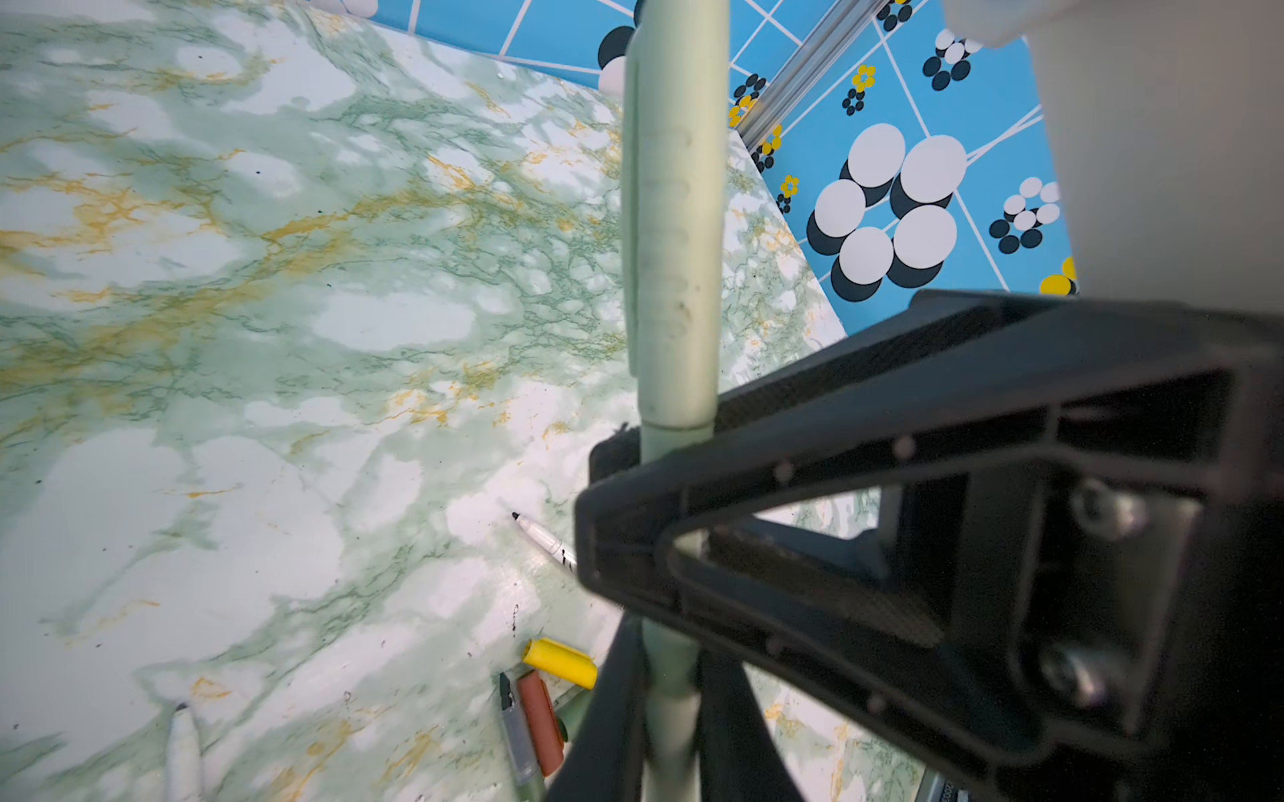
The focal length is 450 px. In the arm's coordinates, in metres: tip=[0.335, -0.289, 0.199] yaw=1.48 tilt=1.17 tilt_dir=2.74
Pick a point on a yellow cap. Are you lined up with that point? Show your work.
Yellow cap: pixel (555, 658)
Where the gripper would land if it went straight down: (666, 631)
Error right in the picture ≈ 0.054 m (measured parallel to the ground, though from here the point appears left of the landing spot)
Error up in the picture ≈ 0.007 m (measured parallel to the ground, though from here the point appears below the landing spot)
Picture right, in the arm's axes = (cos(yaw), sin(yaw)) = (cos(1.48), sin(1.48)) = (0.091, 0.996)
Picture up, in the arm's axes = (-sin(yaw), cos(yaw)) = (-0.996, 0.091)
Move = error right × picture right + error up × picture up = 0.054 × (0.091, 0.996) + 0.007 × (-0.996, 0.091) = (-0.002, 0.054) m
New position = tip + move = (0.335, -0.289) + (-0.002, 0.054) = (0.333, -0.235) m
Length of the move = √((-0.002)² + 0.054²) = 0.054 m
Lined up (within 0.02 m)? 0.054 ≥ 0.02, so no
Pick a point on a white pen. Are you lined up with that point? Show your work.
White pen: pixel (537, 532)
Where the gripper would land if it went straight down: (666, 631)
Error right in the picture ≈ 0.034 m (measured parallel to the ground, though from here the point appears left of the landing spot)
Error up in the picture ≈ 0.065 m
Picture right, in the arm's axes = (cos(yaw), sin(yaw)) = (cos(1.48), sin(1.48)) = (0.091, 0.996)
Picture up, in the arm's axes = (-sin(yaw), cos(yaw)) = (-0.996, 0.091)
Move = error right × picture right + error up × picture up = 0.034 × (0.091, 0.996) + 0.065 × (-0.996, 0.091) = (-0.062, 0.040) m
New position = tip + move = (0.335, -0.289) + (-0.062, 0.040) = (0.273, -0.249) m
Length of the move = √((-0.062)² + 0.040²) = 0.074 m
Lined up (within 0.02 m)? 0.074 ≥ 0.02, so no
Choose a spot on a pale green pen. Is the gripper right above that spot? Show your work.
Pale green pen: pixel (662, 235)
Where the gripper would land if it went straight down: (666, 631)
Error right in the picture ≈ -0.039 m
Error up in the picture ≈ 0.037 m
Picture right, in the arm's axes = (cos(yaw), sin(yaw)) = (cos(1.48), sin(1.48)) = (0.091, 0.996)
Picture up, in the arm's axes = (-sin(yaw), cos(yaw)) = (-0.996, 0.091)
Move = error right × picture right + error up × picture up = -0.039 × (0.091, 0.996) + 0.037 × (-0.996, 0.091) = (-0.040, -0.035) m
New position = tip + move = (0.335, -0.289) + (-0.040, -0.035) = (0.295, -0.324) m
Length of the move = √((-0.040)² + (-0.035)²) = 0.053 m
Lined up (within 0.02 m)? 0.053 ≥ 0.02, so no
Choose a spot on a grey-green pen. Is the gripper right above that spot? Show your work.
Grey-green pen: pixel (515, 714)
Where the gripper would land if it went straight down: (666, 631)
Error right in the picture ≈ 0.037 m (measured parallel to the ground, though from here the point appears left of the landing spot)
Error up in the picture ≈ -0.015 m
Picture right, in the arm's axes = (cos(yaw), sin(yaw)) = (cos(1.48), sin(1.48)) = (0.091, 0.996)
Picture up, in the arm's axes = (-sin(yaw), cos(yaw)) = (-0.996, 0.091)
Move = error right × picture right + error up × picture up = 0.037 × (0.091, 0.996) + (-0.015) × (-0.996, 0.091) = (0.018, 0.035) m
New position = tip + move = (0.335, -0.289) + (0.018, 0.035) = (0.353, -0.254) m
Length of the move = √(0.018² + 0.035²) = 0.039 m
Lined up (within 0.02 m)? 0.039 ≥ 0.02, so no
